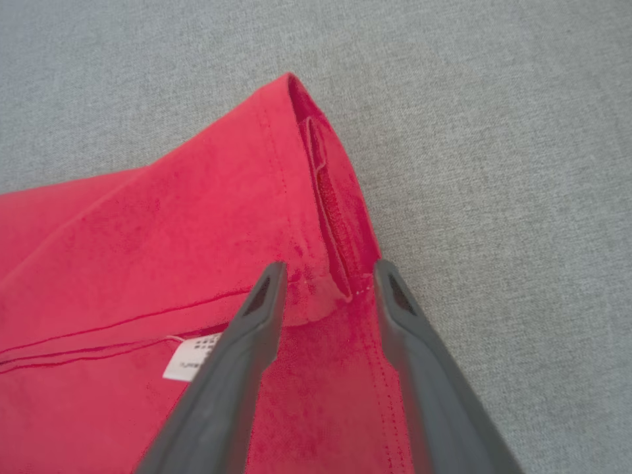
What depth does the camera see the point at x=166, y=128 at? Use a full sentence.
The camera's distance to the point at x=166, y=128 comes out to 17.5 centimetres.

What's the camera's distance to the point at x=2, y=168? Answer in a sentence.
The distance between the lens and the point at x=2, y=168 is 19.5 centimetres.

At what distance from the camera does the point at x=460, y=212 appear? Use a full sentence.
The camera's distance to the point at x=460, y=212 comes out to 13.5 centimetres.

Between the point at x=147, y=111 and the point at x=207, y=156, what's closest to the camera? Answer in a sentence.
Weighing the point at x=147, y=111 against the point at x=207, y=156 for camera distance, the nearer is the point at x=207, y=156.

Depth estimate for the point at x=10, y=209, please. Answer in a sentence.
The point at x=10, y=209 appears at a camera distance of 18.3 centimetres.

